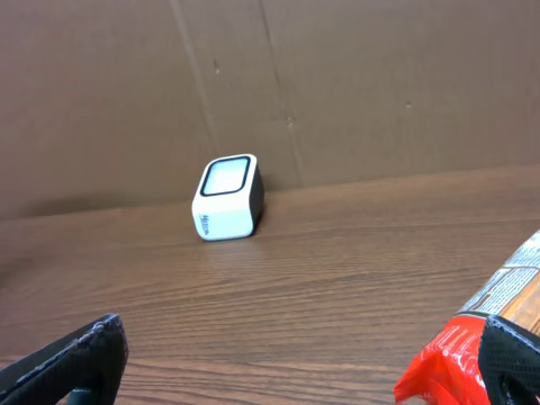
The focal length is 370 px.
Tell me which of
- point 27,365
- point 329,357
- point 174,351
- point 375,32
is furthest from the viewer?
point 375,32

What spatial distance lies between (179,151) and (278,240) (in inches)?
11.94

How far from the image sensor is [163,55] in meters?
0.621

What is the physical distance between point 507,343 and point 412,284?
30.8 centimetres

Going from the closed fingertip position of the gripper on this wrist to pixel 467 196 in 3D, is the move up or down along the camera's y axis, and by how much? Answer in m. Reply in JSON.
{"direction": "up", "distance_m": 0.043}

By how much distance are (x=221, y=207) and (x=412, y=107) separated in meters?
0.328

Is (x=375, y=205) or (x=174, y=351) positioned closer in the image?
(x=174, y=351)

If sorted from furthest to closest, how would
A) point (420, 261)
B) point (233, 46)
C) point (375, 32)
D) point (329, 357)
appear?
point (233, 46)
point (375, 32)
point (420, 261)
point (329, 357)

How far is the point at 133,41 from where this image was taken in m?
0.623

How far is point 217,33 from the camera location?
0.577 m

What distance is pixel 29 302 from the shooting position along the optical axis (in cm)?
53.0

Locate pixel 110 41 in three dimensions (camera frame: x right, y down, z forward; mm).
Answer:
(-267, -273, 635)

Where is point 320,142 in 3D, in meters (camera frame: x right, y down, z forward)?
(0.086, -0.102, 0.616)

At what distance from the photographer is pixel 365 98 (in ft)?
1.837

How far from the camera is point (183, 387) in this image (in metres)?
0.326

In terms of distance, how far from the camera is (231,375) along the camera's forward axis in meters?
0.324

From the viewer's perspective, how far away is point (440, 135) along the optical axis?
21.80 inches

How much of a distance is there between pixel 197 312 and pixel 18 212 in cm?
72.9

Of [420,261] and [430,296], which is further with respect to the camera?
[420,261]

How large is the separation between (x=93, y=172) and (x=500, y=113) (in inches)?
30.07

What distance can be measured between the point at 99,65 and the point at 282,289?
1.726ft

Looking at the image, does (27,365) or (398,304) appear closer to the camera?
(27,365)

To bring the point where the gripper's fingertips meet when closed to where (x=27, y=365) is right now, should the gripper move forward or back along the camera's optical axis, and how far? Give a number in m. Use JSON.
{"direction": "back", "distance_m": 0.025}

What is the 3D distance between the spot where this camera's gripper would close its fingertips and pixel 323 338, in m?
0.259

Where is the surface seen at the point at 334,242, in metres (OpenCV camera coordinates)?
(0.085, 0.052, 0.473)

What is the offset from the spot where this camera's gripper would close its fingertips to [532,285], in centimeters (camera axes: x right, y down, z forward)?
(18.4, 2.6, 15.5)

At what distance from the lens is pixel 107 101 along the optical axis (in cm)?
69.6
